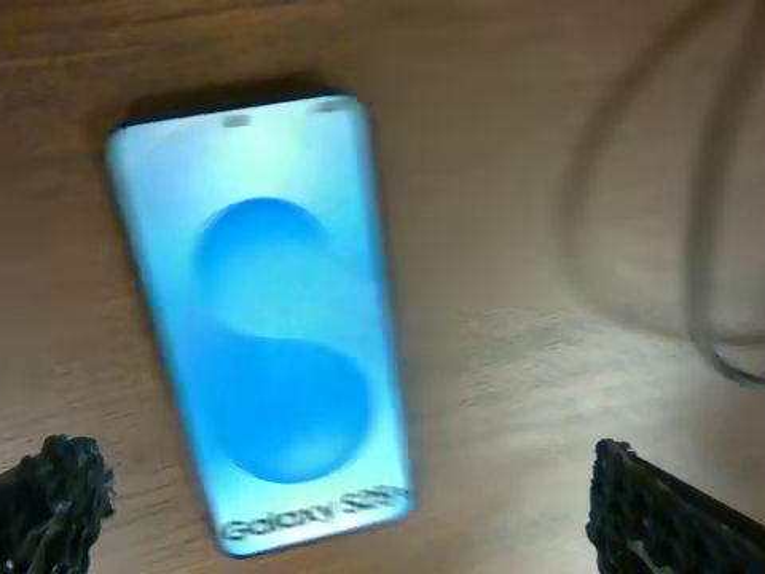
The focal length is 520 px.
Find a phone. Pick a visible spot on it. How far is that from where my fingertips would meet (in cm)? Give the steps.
Where the fingertips would meet: at (352, 471), depth ≈ 9.5 cm
Phone: at (246, 182), depth ≈ 15.5 cm
Forward = object depth - fingertip depth = 15.5 - 9.5 = 6.0 cm
Right of the fingertips ≈ -3.3 cm
Down from the fingertips ≈ -6.5 cm
Total distance = sqrt(forward^2 + right^2 + down^2) = sqrt(6.0^2 + (-3.3)^2 + (-6.5)^2) = 9.4 cm
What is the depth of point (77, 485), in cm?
8.7
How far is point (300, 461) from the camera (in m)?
0.185
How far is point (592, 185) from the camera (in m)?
0.189
